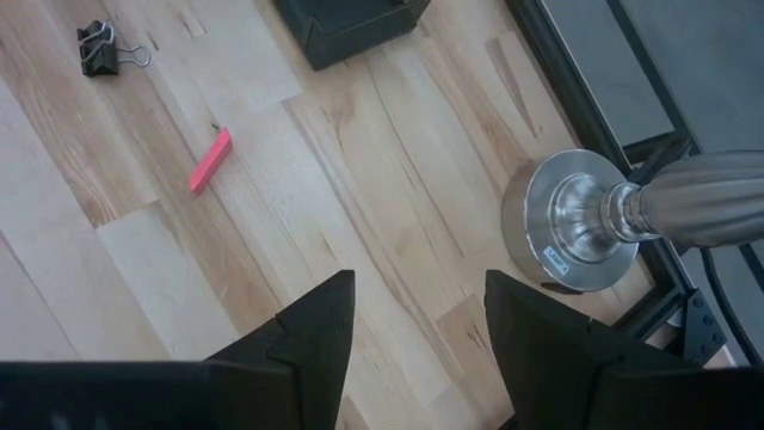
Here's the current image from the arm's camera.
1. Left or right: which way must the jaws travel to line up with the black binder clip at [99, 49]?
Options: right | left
left
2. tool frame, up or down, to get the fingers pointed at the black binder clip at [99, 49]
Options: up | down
up
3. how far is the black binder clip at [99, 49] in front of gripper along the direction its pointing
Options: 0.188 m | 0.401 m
0.188 m
